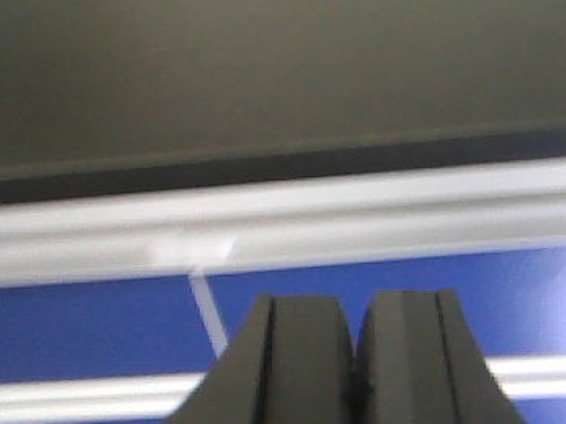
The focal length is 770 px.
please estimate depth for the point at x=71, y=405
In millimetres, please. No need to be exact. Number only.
591
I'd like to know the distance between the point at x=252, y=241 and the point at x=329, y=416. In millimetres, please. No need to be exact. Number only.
367
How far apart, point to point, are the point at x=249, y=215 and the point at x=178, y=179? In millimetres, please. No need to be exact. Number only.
53
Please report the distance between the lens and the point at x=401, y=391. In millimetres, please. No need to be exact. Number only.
93
